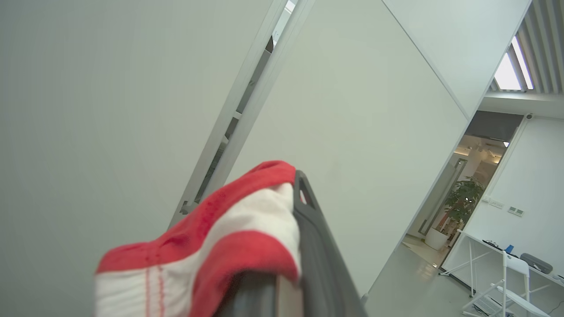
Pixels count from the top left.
Check whether the distance from the camera to the point at x=44, y=212 exceeds 9 inches.
Options: No | Yes
Answer:
Yes
What is the distance between the point at x=68, y=115 and the point at x=431, y=229, measured point to point?
Options: 181.1 inches | 274.8 inches
Answer:
181.1 inches
Please determine whether the point at x=438, y=162 is closer to the camera than the point at x=57, y=65.
Options: Yes | No
Answer:
No
Report the depth value at the point at x=291, y=138.
Options: 24.7 inches | 36.3 inches
Answer:
24.7 inches
Camera distance of the point at x=431, y=229?
Options: 143.4 inches | 222.0 inches
Answer:
143.4 inches
which is deeper the point at x=454, y=272 or the point at x=68, y=115
Options: the point at x=454, y=272 | the point at x=68, y=115
Answer:
the point at x=454, y=272
Distance of the point at x=438, y=162 relative to the point at x=454, y=272?
Options: 264.6 inches | 168.2 inches | 106.9 inches | 67.9 inches
Answer:
106.9 inches
